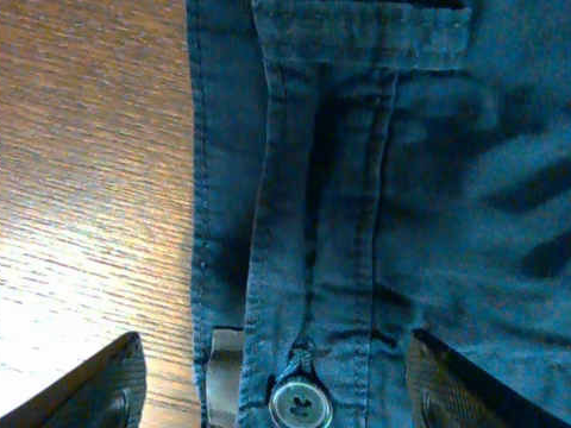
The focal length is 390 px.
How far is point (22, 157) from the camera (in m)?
0.11
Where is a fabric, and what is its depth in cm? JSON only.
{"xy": [426, 130], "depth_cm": 9.7}
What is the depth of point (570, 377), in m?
0.11
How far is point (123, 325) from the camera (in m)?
0.12
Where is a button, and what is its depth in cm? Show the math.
Pixel: (299, 403)
Edge pixels: (270, 402), (330, 402)
Apparent span = 330 - 270 = 60 px
Real span: about 1.8 cm
Depth = focal length * real span / apparent span = 390 * 1.8 / 60 = 11.7 cm
